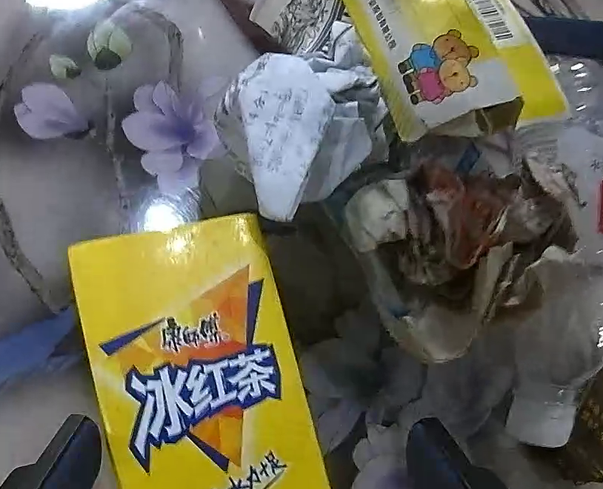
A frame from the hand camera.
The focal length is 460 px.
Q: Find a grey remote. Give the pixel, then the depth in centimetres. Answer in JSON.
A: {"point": null, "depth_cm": null}
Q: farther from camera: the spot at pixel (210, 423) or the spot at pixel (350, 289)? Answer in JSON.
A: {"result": "spot at pixel (350, 289)"}
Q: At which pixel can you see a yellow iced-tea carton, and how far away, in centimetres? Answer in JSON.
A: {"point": [218, 438], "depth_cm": 12.1}
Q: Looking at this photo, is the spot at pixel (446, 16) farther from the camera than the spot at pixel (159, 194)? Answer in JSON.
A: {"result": false}
